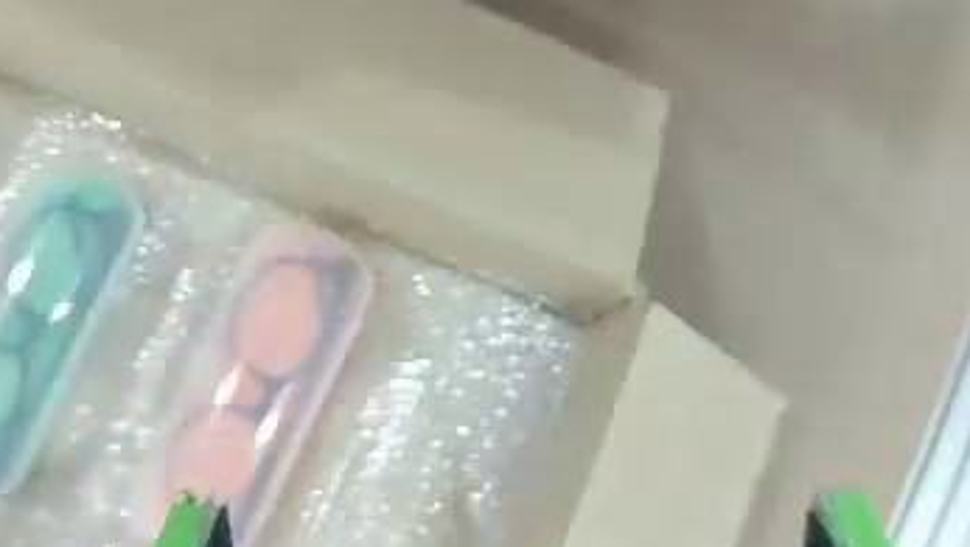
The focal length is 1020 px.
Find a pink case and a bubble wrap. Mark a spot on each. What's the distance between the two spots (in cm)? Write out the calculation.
Pink case: at (270, 357), depth ≈ 47.2 cm
Bubble wrap: at (444, 399), depth ≈ 47.7 cm
Offset across the image ≈ 8.5 cm
Depth offset = 47.7 - 47.2 = 0.5 cm
Total distance = √(offset across the image² + depth offset²) = √(8.5² + 0.5²) = 8.5 cm
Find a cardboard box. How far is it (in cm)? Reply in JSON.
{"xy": [382, 105], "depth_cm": 44.0}
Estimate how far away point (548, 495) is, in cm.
42.6
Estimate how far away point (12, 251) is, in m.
0.465
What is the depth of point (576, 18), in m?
0.520
